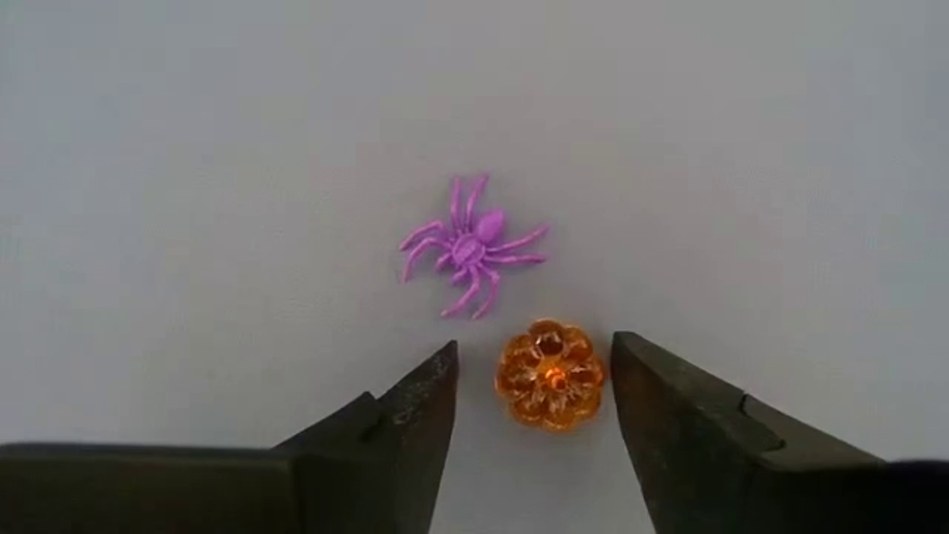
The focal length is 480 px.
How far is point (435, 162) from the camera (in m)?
0.111
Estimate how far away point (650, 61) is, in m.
0.119
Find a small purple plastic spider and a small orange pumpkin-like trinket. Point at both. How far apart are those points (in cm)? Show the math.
Small purple plastic spider: pixel (466, 239), depth: about 10.8 cm
Small orange pumpkin-like trinket: pixel (552, 373), depth: about 9.9 cm
Gap across the image: about 3.3 cm
Depth gap = 10.8 - 9.9 = 0.9 cm
Straight-line distance = sqrt(gap across the image^2 + depth gap^2) = sqrt(3.3^2 + 0.9^2) = 3.4 cm
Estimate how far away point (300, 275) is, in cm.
10.6
